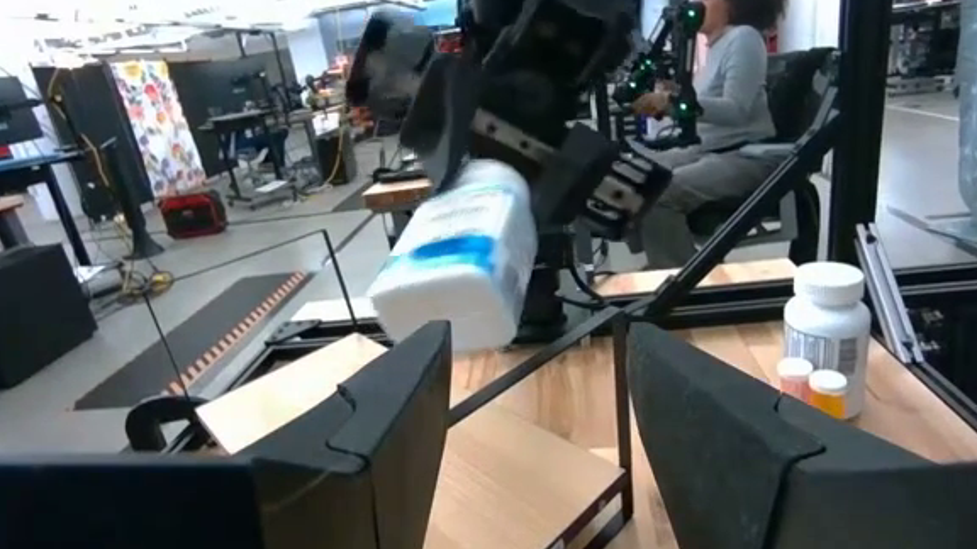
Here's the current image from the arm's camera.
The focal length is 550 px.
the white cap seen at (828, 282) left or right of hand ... right
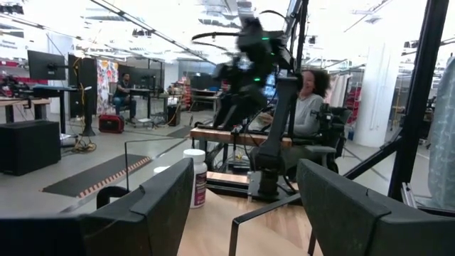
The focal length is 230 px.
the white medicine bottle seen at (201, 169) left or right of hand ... left
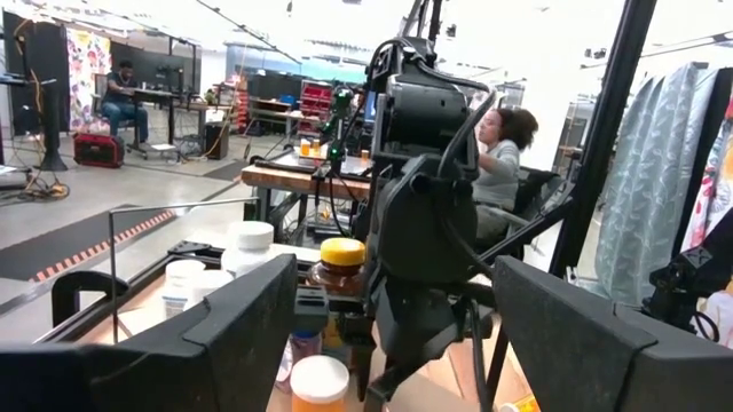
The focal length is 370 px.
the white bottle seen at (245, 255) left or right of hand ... left
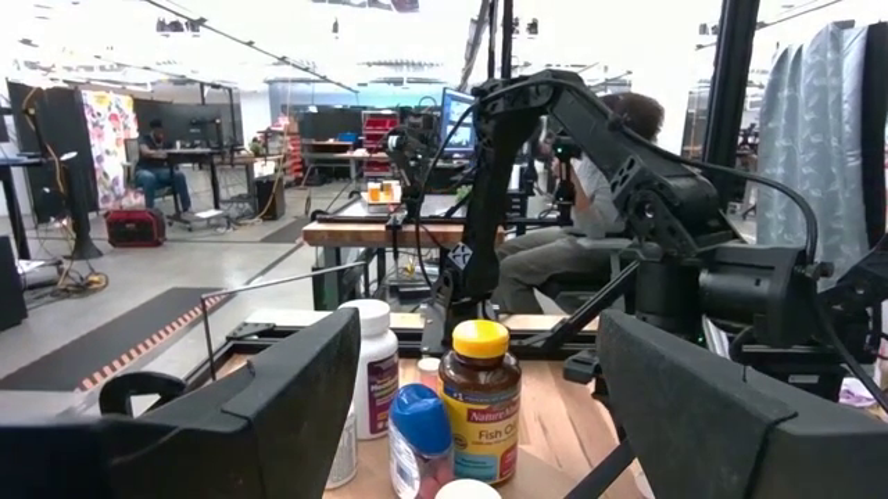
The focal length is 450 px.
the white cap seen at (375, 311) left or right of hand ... left
